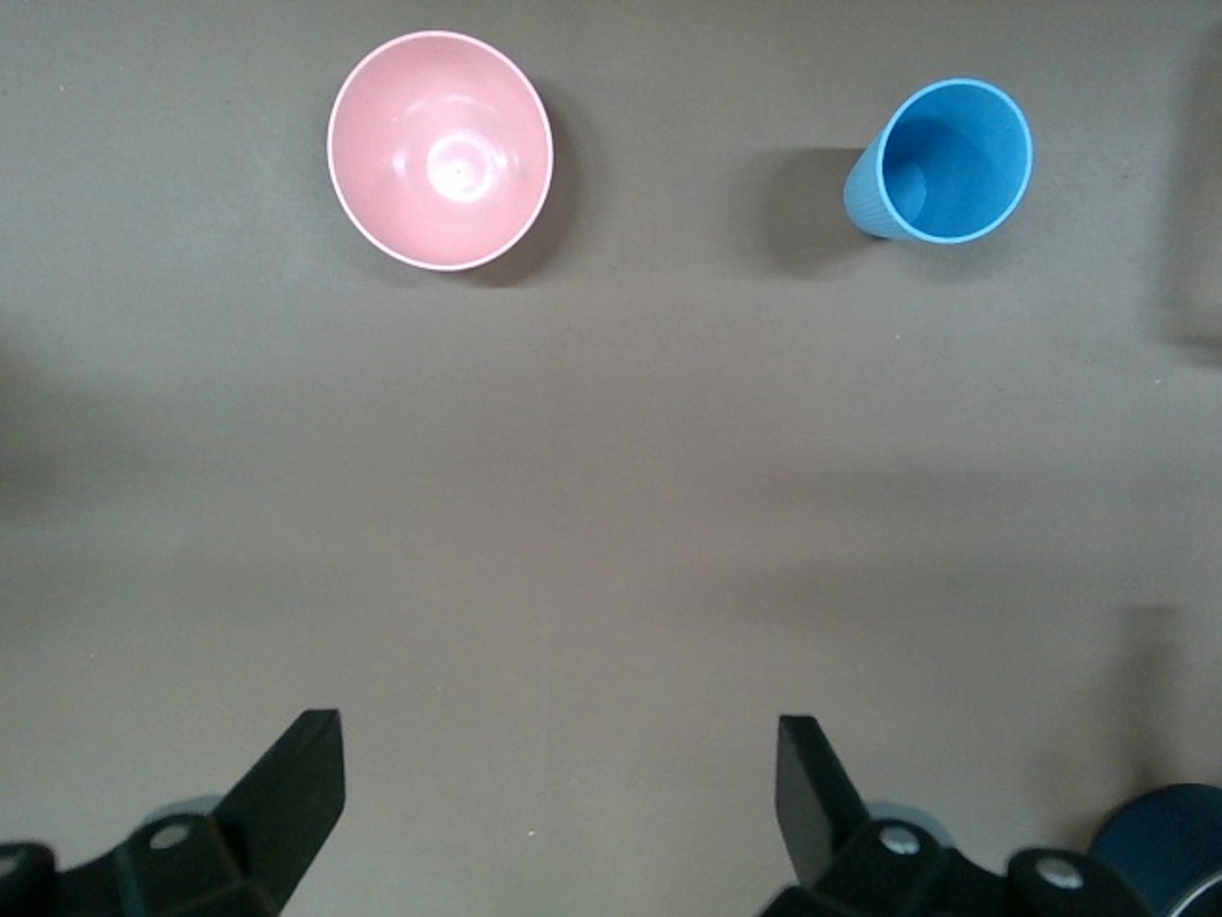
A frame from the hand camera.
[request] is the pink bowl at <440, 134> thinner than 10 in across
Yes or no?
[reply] yes
